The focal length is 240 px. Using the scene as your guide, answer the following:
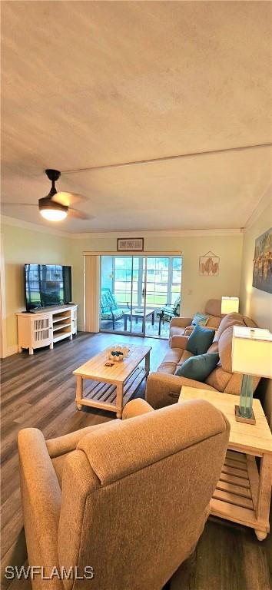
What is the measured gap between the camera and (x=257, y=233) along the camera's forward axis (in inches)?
127

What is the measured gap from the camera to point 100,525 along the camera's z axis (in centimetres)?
60

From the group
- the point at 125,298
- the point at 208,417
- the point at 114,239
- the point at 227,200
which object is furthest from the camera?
the point at 125,298

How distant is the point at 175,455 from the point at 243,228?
4.86 meters

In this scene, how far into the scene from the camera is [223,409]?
1648mm

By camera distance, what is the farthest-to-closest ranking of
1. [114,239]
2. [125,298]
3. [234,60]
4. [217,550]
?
[125,298] → [114,239] → [217,550] → [234,60]

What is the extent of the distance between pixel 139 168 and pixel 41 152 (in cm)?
77

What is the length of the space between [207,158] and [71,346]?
410 cm

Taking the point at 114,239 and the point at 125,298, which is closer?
the point at 114,239

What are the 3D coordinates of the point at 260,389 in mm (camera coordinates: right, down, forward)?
(1127, 850, 2184)

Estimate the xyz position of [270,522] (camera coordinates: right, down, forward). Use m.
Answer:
(0.84, 1.42, 1.51)

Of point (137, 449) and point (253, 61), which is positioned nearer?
point (137, 449)

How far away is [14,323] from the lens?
436 cm

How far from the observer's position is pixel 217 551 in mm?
1334

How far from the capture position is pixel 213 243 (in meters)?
5.03

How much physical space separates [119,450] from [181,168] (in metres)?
2.08

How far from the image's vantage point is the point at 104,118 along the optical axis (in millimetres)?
1378

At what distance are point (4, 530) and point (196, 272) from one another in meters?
4.71

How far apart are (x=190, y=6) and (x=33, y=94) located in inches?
31.5

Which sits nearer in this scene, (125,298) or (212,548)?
(212,548)

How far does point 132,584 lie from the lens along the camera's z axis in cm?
79

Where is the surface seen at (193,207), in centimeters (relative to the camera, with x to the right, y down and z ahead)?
(78, -119, 328)

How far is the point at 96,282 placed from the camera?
233 inches
